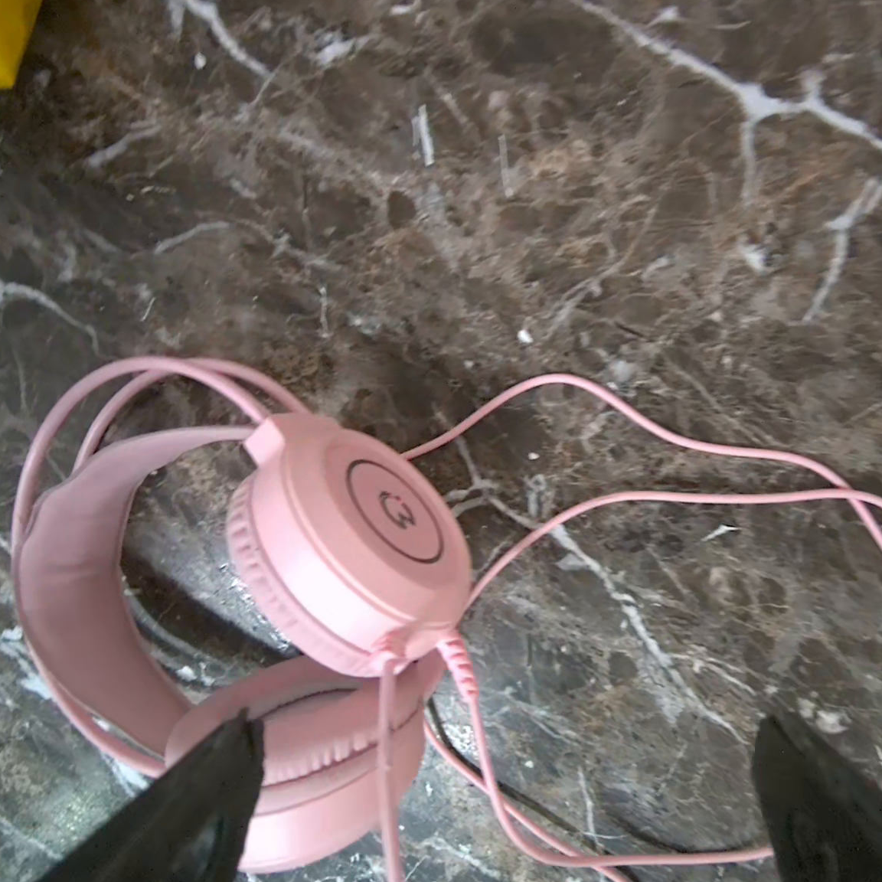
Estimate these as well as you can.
* **the earcup at pixel (363, 521) distance (gripper tips):** 0.11 m.
